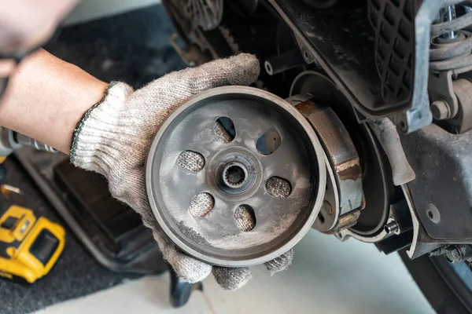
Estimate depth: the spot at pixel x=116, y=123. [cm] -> 57.6 cm
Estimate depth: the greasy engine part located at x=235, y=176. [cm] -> 56.3 cm
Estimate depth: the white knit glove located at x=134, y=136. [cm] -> 57.0 cm
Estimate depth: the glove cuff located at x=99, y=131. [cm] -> 57.3 cm
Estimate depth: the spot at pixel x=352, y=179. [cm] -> 55.7 cm
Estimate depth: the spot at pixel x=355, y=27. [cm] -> 52.2 cm
